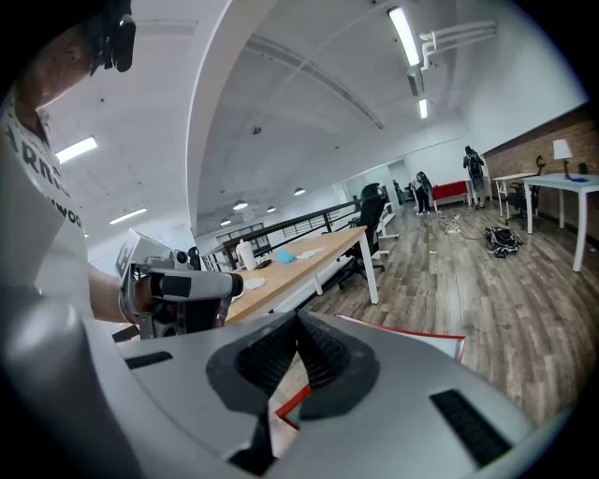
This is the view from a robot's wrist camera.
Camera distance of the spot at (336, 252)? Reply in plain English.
Somewhere near 79.5 cm.
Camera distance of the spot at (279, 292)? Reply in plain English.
It's roughly 51.3 cm from the lens.
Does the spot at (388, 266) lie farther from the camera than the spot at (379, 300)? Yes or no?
Yes.
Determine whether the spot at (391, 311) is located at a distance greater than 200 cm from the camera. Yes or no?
No.
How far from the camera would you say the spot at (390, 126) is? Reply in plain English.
Approximately 373.9 cm.
